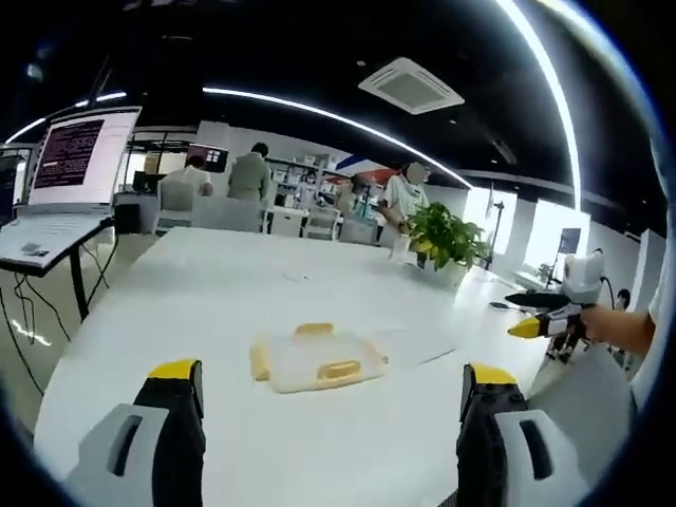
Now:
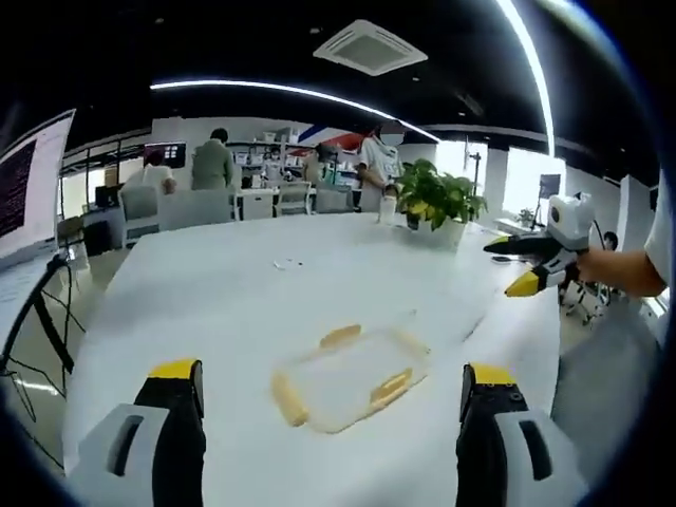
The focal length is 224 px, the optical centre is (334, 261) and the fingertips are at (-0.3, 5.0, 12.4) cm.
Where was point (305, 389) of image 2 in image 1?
[274, 359]
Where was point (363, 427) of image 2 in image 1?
[308, 395]
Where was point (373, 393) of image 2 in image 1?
[320, 369]
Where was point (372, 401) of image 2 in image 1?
[319, 377]
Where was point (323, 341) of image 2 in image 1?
[299, 329]
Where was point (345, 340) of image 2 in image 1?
[318, 333]
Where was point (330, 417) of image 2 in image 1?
[284, 381]
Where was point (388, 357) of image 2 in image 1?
[349, 352]
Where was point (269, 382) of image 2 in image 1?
[248, 349]
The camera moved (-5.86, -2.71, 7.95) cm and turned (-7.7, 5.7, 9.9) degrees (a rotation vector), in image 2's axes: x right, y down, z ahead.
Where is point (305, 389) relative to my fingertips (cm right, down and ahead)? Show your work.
Match in image 1: (274, 359)
Lens distortion: too large to triangulate
Depth: about 21.9 cm
Right of the camera: about -3.2 cm
Down from the camera: about 14.3 cm
From the fingertips = (right, down, depth) - fingertips = (-3.2, 14.3, 21.9) - (-0.3, 5.0, 12.4) = (-2.9, 9.3, 9.5) cm
Would closing now pinch that exact spot? no
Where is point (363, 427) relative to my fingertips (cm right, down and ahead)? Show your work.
Match in image 1: (308, 395)
Lens distortion: too large to triangulate
Depth: about 17.5 cm
Right of the camera: about 2.9 cm
Down from the camera: about 16.3 cm
From the fingertips = (right, down, depth) - fingertips = (2.9, 16.3, 17.5) - (-0.3, 5.0, 12.4) = (3.2, 11.3, 5.1) cm
Would closing now pinch that exact spot? no
